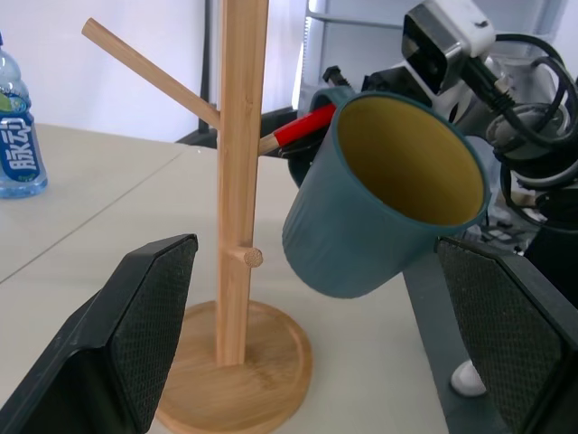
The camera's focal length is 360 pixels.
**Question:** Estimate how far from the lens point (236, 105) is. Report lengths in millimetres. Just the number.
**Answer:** 181

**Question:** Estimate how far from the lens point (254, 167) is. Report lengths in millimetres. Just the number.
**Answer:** 200

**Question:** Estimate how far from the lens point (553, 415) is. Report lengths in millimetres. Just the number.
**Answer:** 63

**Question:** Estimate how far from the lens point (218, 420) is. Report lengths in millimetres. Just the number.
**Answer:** 228

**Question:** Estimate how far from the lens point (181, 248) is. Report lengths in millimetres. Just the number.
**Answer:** 92

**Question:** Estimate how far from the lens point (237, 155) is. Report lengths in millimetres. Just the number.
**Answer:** 194

